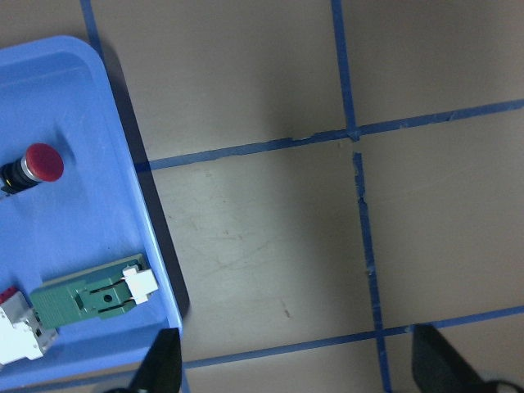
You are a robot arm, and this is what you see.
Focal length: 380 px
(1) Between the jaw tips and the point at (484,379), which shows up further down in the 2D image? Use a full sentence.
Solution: In the 2D image, the point at (484,379) appears further down.
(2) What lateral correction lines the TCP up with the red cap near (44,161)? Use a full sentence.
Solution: The off-center distance of the red cap near (44,161) from the gripper centerline is 0.219 m to the left.
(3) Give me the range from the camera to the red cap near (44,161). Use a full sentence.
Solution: In this image, the depth of the red cap near (44,161) is roughly 0.354 m.
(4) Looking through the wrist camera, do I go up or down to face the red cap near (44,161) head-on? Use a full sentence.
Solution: As shown by the wrist cam, the gripper reaches the red cap near (44,161) in aim by moving up.
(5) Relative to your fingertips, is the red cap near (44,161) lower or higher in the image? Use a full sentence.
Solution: The red cap near (44,161) is higher in the image.
